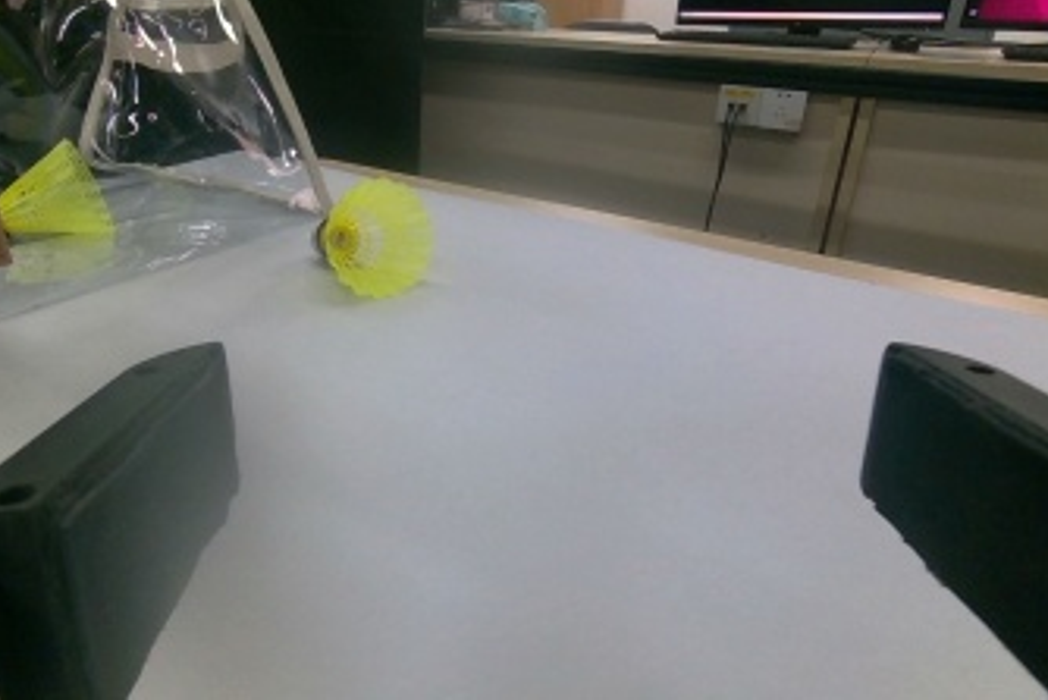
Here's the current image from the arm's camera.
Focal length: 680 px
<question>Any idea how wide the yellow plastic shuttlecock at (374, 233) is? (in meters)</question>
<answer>0.060 meters</answer>
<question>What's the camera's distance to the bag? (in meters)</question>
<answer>0.411 meters</answer>
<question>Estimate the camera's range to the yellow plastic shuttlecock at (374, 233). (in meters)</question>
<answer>0.386 meters</answer>
